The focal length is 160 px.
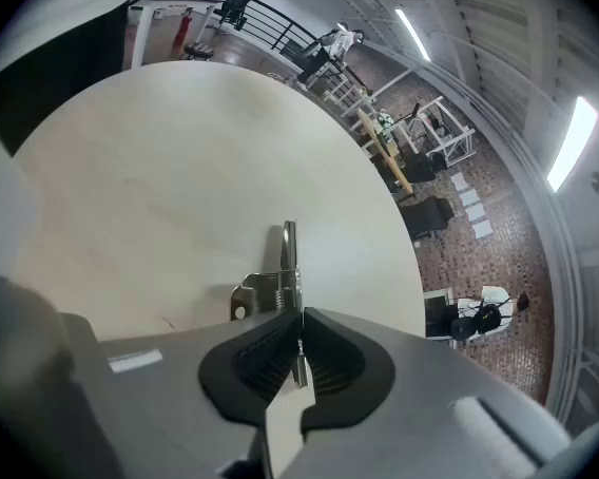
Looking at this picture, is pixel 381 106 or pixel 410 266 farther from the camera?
pixel 381 106

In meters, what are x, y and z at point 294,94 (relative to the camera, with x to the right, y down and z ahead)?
(-0.014, -0.344, 0.299)

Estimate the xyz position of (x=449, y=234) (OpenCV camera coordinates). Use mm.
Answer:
(1842, -58, 1494)

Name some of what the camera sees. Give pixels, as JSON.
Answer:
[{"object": "clip", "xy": [285, 270]}]

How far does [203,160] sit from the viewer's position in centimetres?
14.8

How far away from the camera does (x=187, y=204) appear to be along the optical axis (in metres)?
0.133

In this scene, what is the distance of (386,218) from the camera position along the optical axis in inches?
16.71

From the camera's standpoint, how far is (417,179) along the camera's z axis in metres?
1.361

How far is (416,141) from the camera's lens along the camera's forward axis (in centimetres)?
184.2

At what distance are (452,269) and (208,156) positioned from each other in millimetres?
2342

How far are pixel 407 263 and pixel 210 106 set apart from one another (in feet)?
1.945

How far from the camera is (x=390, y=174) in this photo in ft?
4.493

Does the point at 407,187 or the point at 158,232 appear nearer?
the point at 158,232

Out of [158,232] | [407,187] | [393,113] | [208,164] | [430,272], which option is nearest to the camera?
[158,232]

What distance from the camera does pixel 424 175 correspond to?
50.33 inches

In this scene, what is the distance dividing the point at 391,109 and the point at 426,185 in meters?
1.830

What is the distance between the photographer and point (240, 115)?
0.621ft

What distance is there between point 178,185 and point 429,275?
93.04 inches
